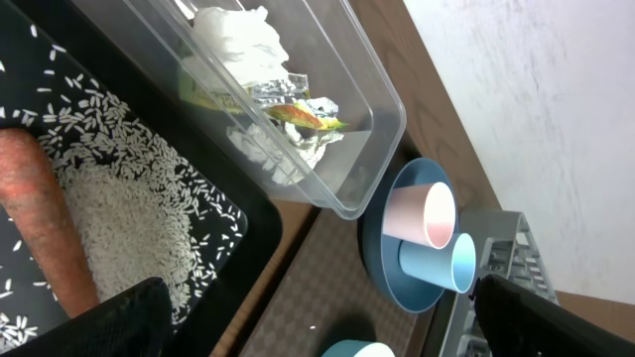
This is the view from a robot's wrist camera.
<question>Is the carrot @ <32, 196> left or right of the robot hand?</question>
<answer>Left.</answer>
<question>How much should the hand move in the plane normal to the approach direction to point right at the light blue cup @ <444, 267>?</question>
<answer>Right by 6.0 in, down by 7.9 in.</answer>
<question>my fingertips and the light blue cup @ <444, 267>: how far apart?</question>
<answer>Around 13.7 in.</answer>
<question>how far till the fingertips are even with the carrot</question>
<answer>Around 3.2 in.</answer>
